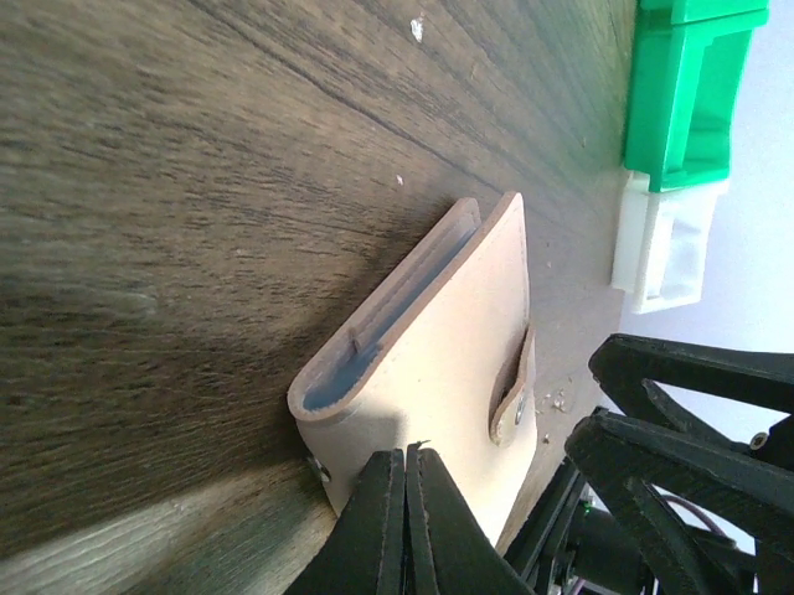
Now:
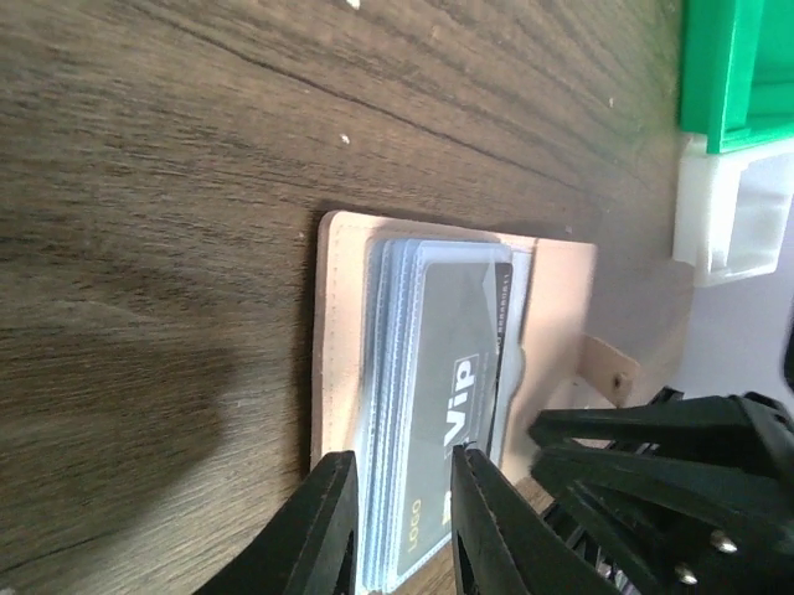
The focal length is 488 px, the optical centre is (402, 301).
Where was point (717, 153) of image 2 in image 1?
[658, 191]
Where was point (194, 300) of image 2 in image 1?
[257, 370]
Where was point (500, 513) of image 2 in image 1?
on the gripper
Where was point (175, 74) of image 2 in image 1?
[261, 107]
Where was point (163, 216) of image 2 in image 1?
[236, 274]
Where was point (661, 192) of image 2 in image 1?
[608, 225]
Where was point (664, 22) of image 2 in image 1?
[621, 69]
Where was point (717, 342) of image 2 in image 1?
hidden
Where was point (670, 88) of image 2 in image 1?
[620, 129]
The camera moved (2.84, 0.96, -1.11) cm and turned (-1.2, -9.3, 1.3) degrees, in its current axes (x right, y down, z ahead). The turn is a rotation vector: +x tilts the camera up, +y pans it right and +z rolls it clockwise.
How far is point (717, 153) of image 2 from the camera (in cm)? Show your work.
Same point in image 1: (658, 191)
Lens distortion: small
Corrected for the turn = (658, 191) rotated by (1.2, 9.3, -1.3) degrees = (768, 160)
Disparity in x = 768 − 717 = 51 px
Pixels from centre = 768 − 402 = 366 px
Depth = (focal length × move right − pixels from centre × move ahead) ÷ disparity = (488 × 2.84 − 366 × (-1.11)) ÷ 51 = (1385.92 − (-406.26)) ÷ 51 = 1792.18 ÷ 51 = 35.1 cm
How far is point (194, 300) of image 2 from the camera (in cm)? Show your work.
Same point in image 1: (257, 370)
Lens distortion: small
Corrected for the turn = (257, 370) rotated by (1.2, 9.3, -1.3) degrees = (342, 360)
Disparity in x = 342 − 194 = 148 px
Pixels from centre = 342 − 402 = -60 px
Depth = (focal length × move right − pixels from centre × move ahead) ÷ disparity = (488 × 2.84 − (-60) × (-1.11)) ÷ 148 = (1385.92 − 66.6) ÷ 148 = 1319.32 ÷ 148 = 8.9 cm
